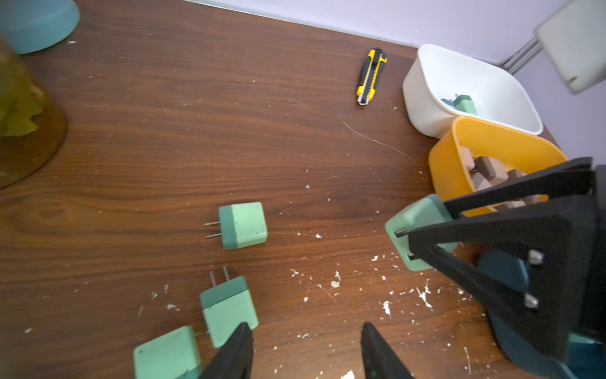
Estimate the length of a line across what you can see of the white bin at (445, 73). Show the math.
Actual size: about 25.9 cm
Opposite edges: (404, 81), (543, 128)
Size in pixels = sqrt((543 - 404)^2 + (128 - 81)^2) = 147 px
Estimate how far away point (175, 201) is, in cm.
24.1
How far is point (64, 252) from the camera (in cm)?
19.9
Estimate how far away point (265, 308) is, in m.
0.223
